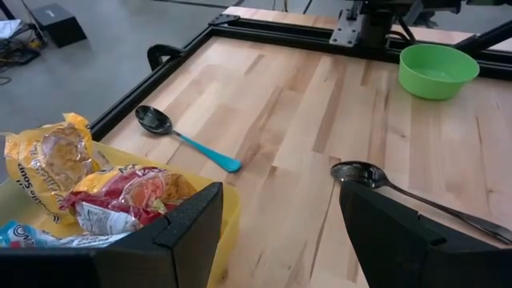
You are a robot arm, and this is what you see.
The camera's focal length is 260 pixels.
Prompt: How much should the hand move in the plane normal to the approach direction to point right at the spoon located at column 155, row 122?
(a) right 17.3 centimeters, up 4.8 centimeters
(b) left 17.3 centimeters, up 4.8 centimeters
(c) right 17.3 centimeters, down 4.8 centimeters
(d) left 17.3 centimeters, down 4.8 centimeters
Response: d

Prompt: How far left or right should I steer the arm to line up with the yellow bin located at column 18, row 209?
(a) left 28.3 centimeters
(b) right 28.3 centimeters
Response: a

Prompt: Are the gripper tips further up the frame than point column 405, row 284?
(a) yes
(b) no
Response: a

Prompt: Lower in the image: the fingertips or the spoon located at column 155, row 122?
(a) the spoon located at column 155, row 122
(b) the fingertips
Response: b

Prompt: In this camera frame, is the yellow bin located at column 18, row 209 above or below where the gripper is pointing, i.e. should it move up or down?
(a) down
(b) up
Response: a

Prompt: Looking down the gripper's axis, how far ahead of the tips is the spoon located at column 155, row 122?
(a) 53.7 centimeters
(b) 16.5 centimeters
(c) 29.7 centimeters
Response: c

